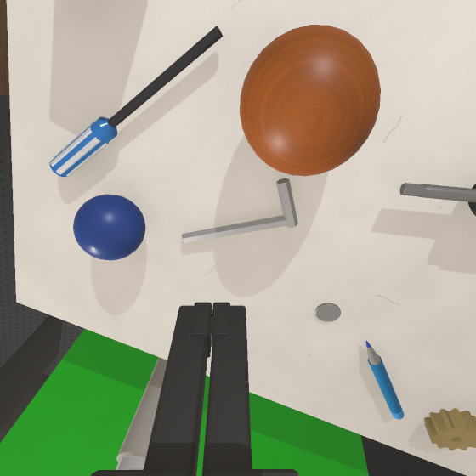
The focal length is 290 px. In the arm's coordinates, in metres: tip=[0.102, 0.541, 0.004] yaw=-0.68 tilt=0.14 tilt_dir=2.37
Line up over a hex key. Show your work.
Hex key: pixel (256, 224)
Spot straight below the gripper: (239, 220)
Gap right in the image ~ 0.013 m
Gap up in the image ~ 0.001 m
Image right, in the arm's axes = (cos(yaw), sin(yaw)) = (cos(-0.68), sin(-0.68)) = (0.778, -0.629)
Image up, in the arm's axes = (-sin(yaw), cos(yaw)) = (0.629, 0.778)
Move = gap right * image right + gap up * image up = 0.013 * (0.778, -0.629) + 0.001 * (0.629, 0.778) = (0.011, -0.007) m
New position = tip + move = (0.102, 0.541) + (0.011, -0.007) = (0.113, 0.534) m
Distance to move = sqrt(0.011**2 + (-0.007)**2) = 0.013 m
Already lined up (within 0.02 m)? 0.013 < 0.02, so yes
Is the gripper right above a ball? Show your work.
Ball: pixel (109, 227)
Spot straight below the gripper: (239, 220)
Gap right in the image ~ -0.071 m
Gap up in the image ~ 0.010 m (measured in the arm's xy plane; from this camera angle, the point appears below the landing spot)
Image right, in the arm's axes = (cos(yaw), sin(yaw)) = (cos(-0.68), sin(-0.68)) = (0.778, -0.629)
Image up, in the arm's axes = (-sin(yaw), cos(yaw)) = (0.629, 0.778)
Move = gap right * image right + gap up * image up = -0.071 * (0.778, -0.629) + 0.010 * (0.629, 0.778) = (-0.049, 0.052) m
New position = tip + move = (0.102, 0.541) + (-0.049, 0.052) = (0.053, 0.593) m
Distance to move = sqrt((-0.049)**2 + 0.052**2) = 0.071 m
Lined up (within 0.02 m)? 0.071 >= 0.02, so no
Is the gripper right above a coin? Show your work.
Coin: pixel (327, 312)
Spot straight below the gripper: (239, 220)
Gap right in the image ~ 0.072 m
Gap up in the image ~ -0.076 m
Image right, in the arm's axes = (cos(yaw), sin(yaw)) = (cos(-0.68), sin(-0.68)) = (0.778, -0.629)
Image up, in the arm's axes = (-sin(yaw), cos(yaw)) = (0.629, 0.778)
Move = gap right * image right + gap up * image up = 0.072 * (0.778, -0.629) + (-0.076) * (0.629, 0.778) = (0.008, -0.104) m
New position = tip + move = (0.102, 0.541) + (0.008, -0.104) = (0.110, 0.437) m
Distance to move = sqrt(0.008**2 + (-0.104)**2) = 0.104 m
Lined up (within 0.02 m)? 0.104 >= 0.02, so no
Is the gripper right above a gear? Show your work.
Gear: pixel (451, 429)
Spot straight below the gripper: (239, 220)
Gap right in the image ~ 0.200 m
Gap up in the image ~ -0.193 m
Image right, in the arm's axes = (cos(yaw), sin(yaw)) = (cos(-0.68), sin(-0.68)) = (0.778, -0.629)
Image up, in the arm's axes = (-sin(yaw), cos(yaw)) = (0.629, 0.778)
Move = gap right * image right + gap up * image up = 0.200 * (0.778, -0.629) + (-0.193) * (0.629, 0.778) = (0.034, -0.276) m
New position = tip + move = (0.102, 0.541) + (0.034, -0.276) = (0.136, 0.265) m
Distance to move = sqrt(0.034**2 + (-0.276)**2) = 0.278 m
Lined up (within 0.02 m)? 0.278 >= 0.02, so no
